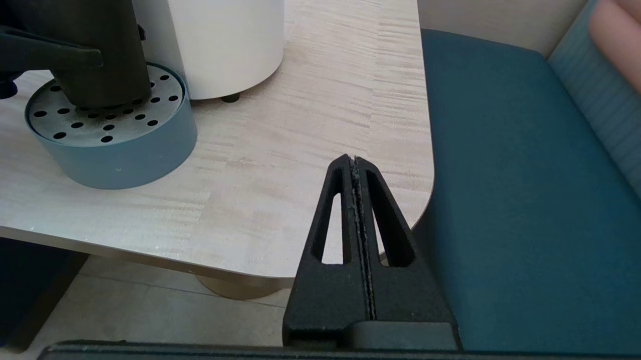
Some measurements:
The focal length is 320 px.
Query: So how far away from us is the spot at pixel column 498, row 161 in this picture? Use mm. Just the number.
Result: 744
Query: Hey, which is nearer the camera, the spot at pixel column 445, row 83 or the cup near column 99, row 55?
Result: cup near column 99, row 55
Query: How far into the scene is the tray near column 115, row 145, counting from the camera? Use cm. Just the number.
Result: 23.5
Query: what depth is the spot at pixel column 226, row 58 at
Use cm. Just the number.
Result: 31.4
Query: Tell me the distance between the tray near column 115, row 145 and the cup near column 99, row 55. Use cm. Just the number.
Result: 6.3
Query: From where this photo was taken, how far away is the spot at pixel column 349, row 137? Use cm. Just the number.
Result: 32.9
